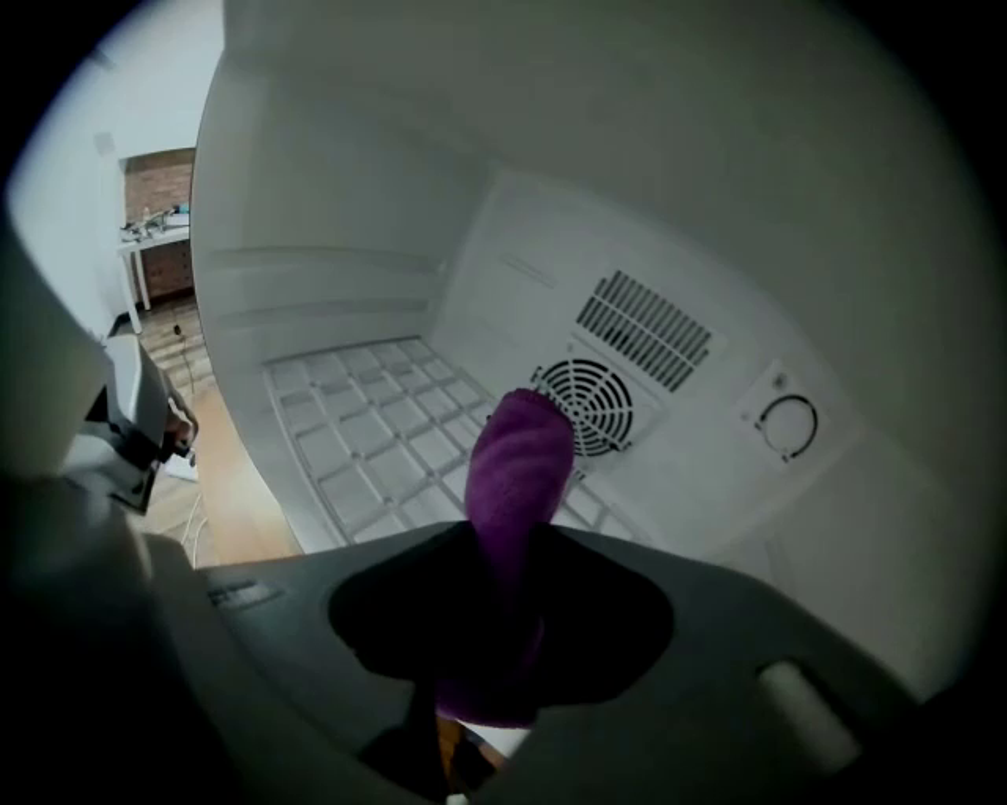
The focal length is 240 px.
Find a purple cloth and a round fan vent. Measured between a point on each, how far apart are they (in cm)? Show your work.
Purple cloth: at (518, 464), depth ≈ 10.6 cm
Round fan vent: at (592, 400), depth ≈ 16.7 cm
Gap across the image ≈ 6.5 cm
Depth gap = 16.7 - 10.6 = 6.1 cm
Total distance = √(gap across the image² + depth gap²) = √(6.5² + 6.1²) = 8.9 cm
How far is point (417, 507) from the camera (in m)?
0.13
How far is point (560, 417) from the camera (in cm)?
12.3
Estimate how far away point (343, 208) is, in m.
0.11
